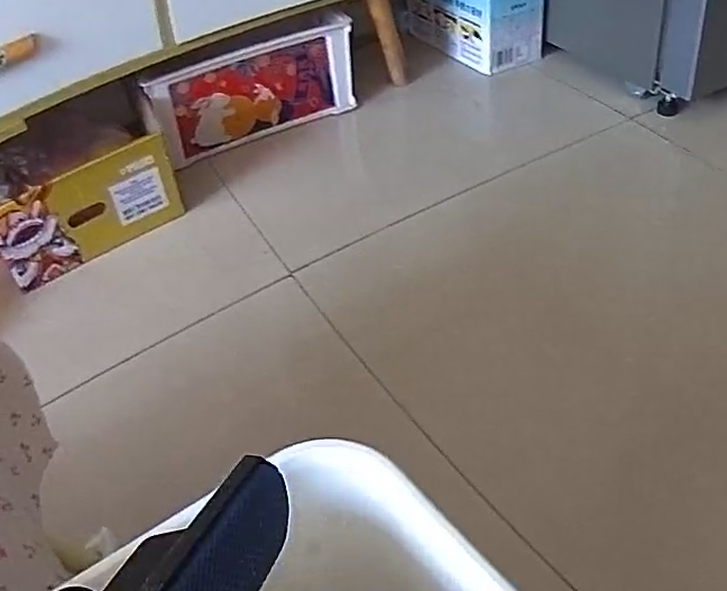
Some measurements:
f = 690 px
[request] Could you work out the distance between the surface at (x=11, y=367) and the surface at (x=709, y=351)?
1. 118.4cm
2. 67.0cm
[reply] 2
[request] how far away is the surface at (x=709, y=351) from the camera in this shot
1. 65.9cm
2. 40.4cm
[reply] 1
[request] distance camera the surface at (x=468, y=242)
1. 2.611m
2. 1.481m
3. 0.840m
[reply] 3
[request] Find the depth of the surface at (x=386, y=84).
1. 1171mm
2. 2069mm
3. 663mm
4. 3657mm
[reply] 1
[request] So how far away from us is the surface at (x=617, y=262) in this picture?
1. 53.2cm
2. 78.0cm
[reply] 2
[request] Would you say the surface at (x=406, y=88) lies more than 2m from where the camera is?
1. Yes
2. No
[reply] 2
